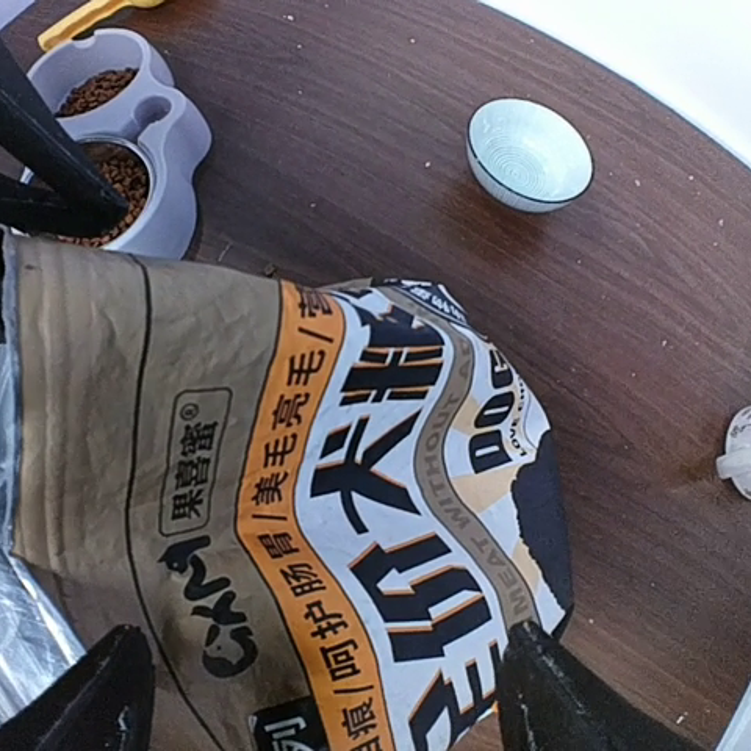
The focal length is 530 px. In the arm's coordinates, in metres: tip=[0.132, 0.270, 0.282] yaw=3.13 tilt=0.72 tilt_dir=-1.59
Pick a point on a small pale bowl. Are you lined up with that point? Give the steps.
Small pale bowl: at (531, 160)
Where the gripper would land if lowered vertically: (325, 634)
Gap right in the image ≈ 0.187 m
Gap up in the image ≈ 0.326 m
Image right, in the arm's axes = (cos(yaw), sin(yaw)) = (cos(3.13), sin(3.13)) = (-1.000, 0.012)
Image up, in the arm's axes = (-sin(yaw), cos(yaw)) = (-0.012, -1.000)
Move = gap right · image right + gap up · image up = 0.187 · (-1.000, 0.012) + 0.326 · (-0.012, -1.000) = (-0.191, -0.324) m
Target = tip + move = (0.132, 0.270) + (-0.191, -0.324) = (-0.059, -0.054) m
Distance to move = √((-0.191)² + (-0.324)²) = 0.376 m
Lined up (within 0.02 m)? 0.376 ≥ 0.02, so no
